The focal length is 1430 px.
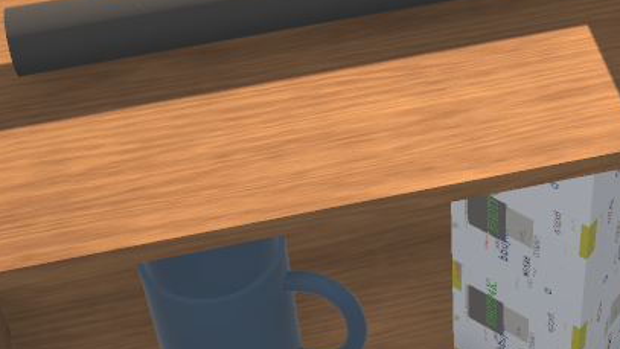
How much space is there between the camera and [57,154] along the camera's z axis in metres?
0.501

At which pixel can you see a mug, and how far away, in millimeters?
[241, 334], 662 millimeters

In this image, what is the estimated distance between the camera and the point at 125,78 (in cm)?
52.4

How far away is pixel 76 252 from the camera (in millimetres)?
472

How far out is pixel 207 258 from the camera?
0.720m
